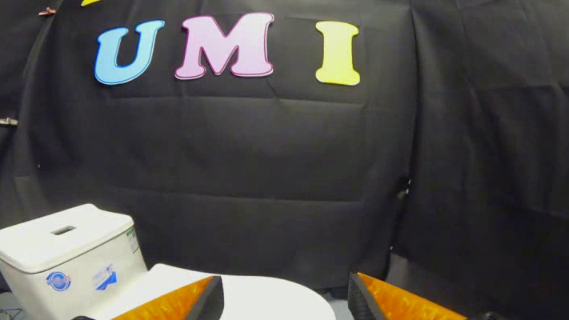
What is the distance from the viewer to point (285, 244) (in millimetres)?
989

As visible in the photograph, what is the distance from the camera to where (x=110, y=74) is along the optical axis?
33.50 inches

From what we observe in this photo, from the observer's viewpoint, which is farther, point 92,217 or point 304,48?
point 304,48

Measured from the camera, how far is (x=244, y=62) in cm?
88.8

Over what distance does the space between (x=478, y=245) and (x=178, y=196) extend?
109.7cm

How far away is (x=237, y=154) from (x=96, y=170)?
0.653 m

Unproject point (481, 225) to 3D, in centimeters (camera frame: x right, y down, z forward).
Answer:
(61.9, 23.4, 60.9)

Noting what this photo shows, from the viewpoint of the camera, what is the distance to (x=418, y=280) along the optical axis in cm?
83.4

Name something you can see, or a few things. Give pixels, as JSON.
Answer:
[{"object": "white cistern", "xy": [63, 256]}]

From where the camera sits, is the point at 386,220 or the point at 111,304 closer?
the point at 111,304

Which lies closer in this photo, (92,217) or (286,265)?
(92,217)

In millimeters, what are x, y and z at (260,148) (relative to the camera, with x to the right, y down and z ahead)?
(-87, -48, 930)

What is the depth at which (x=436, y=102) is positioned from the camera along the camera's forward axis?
835 millimetres

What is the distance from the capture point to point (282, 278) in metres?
1.022

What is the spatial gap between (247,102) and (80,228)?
72.7 cm

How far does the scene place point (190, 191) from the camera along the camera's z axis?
93.8 centimetres

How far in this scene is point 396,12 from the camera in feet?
2.945

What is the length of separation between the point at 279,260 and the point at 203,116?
724 mm
